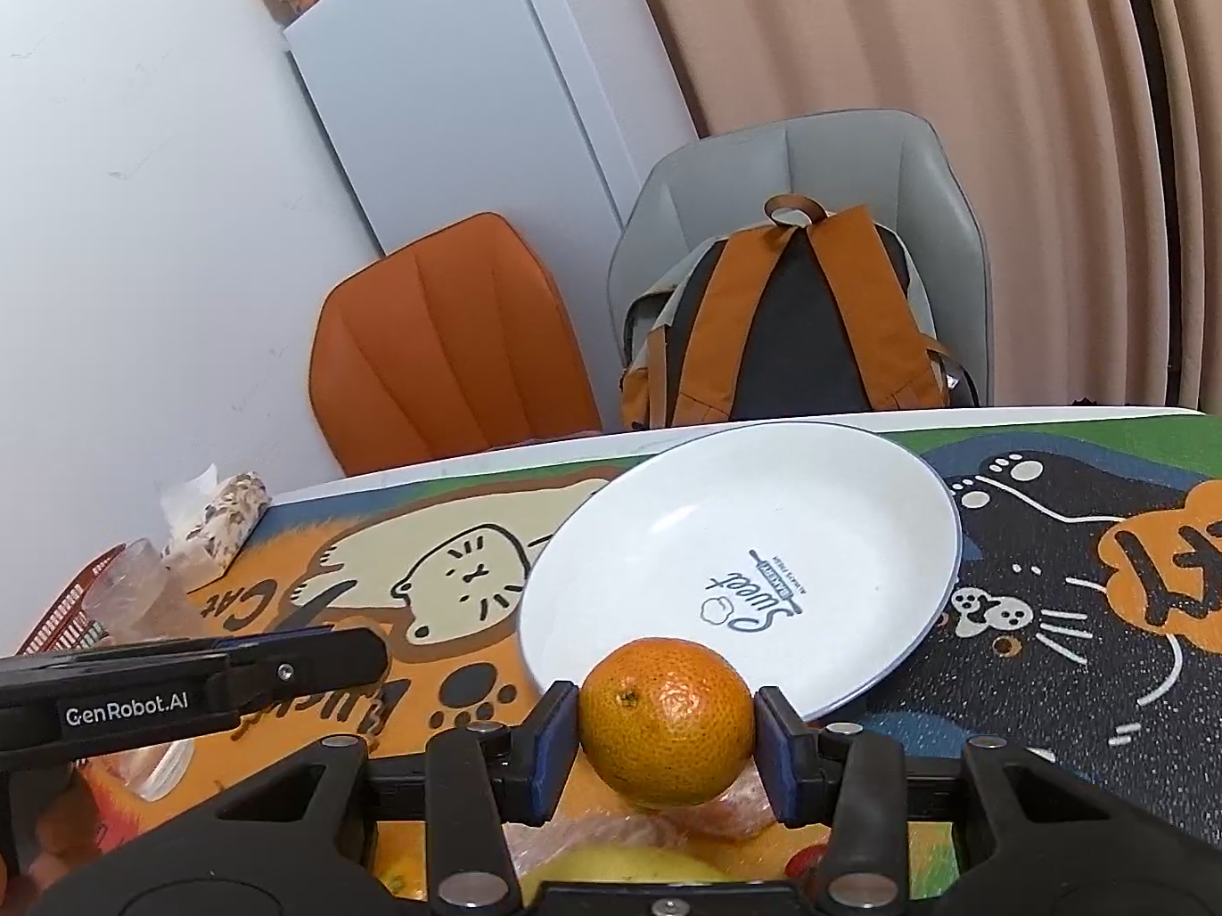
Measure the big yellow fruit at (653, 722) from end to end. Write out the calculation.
Real size ~ 3.4 cm
Endpoints: (579, 722), (753, 722)
Size in pixels = 753 - 579 = 174 px
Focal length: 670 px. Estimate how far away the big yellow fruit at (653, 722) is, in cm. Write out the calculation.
Distance = focal length * real size / size in pixels = 670 * 3.4 / 174 = 13.1 cm
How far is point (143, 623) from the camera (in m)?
0.36
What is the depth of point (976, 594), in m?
0.28
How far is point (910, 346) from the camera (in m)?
0.58
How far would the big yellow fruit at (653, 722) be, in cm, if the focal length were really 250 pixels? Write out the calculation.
Distance = focal length * real size / size in pixels = 250 * 3.4 / 174 = 4.9 cm
